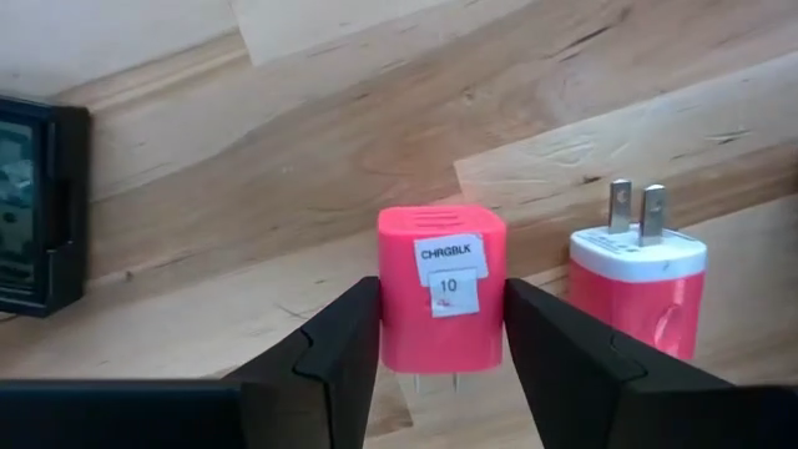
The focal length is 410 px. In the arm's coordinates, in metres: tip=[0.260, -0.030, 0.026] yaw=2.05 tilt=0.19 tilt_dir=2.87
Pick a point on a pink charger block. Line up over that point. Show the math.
Pink charger block: pixel (443, 287)
Spot straight below the gripper: (438, 298)
Offset right in the image ≈ -0.001 m
Offset up in the image ≈ 0.006 m
Image right, in the arm's axes = (cos(yaw), sin(yaw)) = (cos(2.05), sin(2.05)) = (-0.461, 0.887)
Image up, in the arm's axes = (-sin(yaw), cos(yaw)) = (-0.887, -0.461)
Move = offset right × image right + offset up × image up = -0.001 × (-0.461, 0.887) + 0.006 × (-0.887, -0.461) = (-0.005, -0.004) m
New position = tip + move = (0.260, -0.030) + (-0.005, -0.004) = (0.255, -0.034) m
Distance to move = √((-0.005)² + (-0.004)²) = 0.006 m
Lined up to begin with (within 0.02 m)? 0.006 < 0.02, so yes
